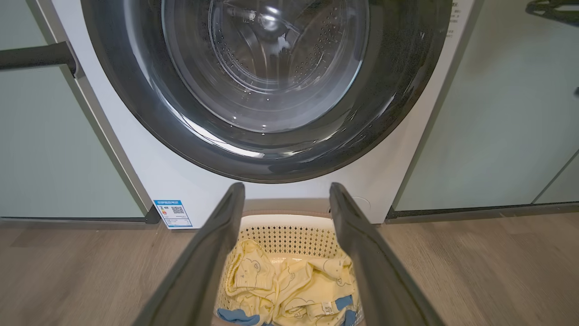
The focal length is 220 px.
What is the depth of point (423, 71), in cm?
31.3
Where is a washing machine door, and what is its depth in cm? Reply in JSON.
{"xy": [271, 163], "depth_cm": 42.3}
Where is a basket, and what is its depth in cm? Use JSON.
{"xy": [289, 221], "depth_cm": 51.5}
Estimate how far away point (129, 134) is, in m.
0.420
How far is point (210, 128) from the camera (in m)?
0.395
